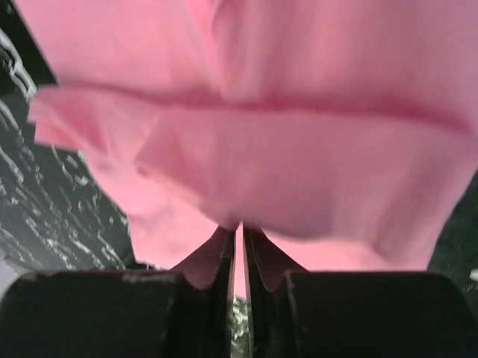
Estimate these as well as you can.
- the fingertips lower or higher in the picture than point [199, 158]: lower
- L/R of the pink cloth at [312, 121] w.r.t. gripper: right
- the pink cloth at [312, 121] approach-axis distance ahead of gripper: 0.9cm
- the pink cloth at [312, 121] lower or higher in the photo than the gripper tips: higher
